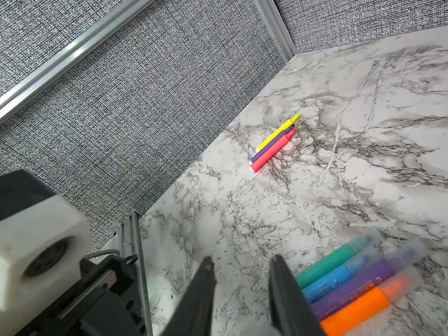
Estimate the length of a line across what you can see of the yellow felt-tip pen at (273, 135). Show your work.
Real size ≈ 12.1 cm
Edges: (256, 149), (300, 114)
Size in the image = √((300 − 256)² + (149 − 114)²) = 56 px
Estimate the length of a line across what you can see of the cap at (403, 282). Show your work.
Real size ≈ 3.5 cm
Edges: (384, 294), (419, 273)
Size in the image = √((419 − 384)² + (294 − 273)²) = 41 px
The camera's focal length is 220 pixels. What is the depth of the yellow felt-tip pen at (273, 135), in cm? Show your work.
Distance from the camera = focal length × real size / size in the image = 220 × 12.1 / 56 = 47.5 cm
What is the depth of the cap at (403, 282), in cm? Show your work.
Distance from the camera = focal length × real size / size in the image = 220 × 3.5 / 41 = 18.8 cm
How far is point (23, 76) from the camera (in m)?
0.500
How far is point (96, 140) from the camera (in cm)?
59.0
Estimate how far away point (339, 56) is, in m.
0.562
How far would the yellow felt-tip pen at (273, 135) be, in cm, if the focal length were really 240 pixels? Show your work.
Distance from the camera = focal length × real size / size in the image = 240 × 12.1 / 56 = 51.9 cm
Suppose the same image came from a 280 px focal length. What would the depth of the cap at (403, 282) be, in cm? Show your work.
Distance from the camera = focal length × real size / size in the image = 280 × 3.5 / 41 = 23.9 cm
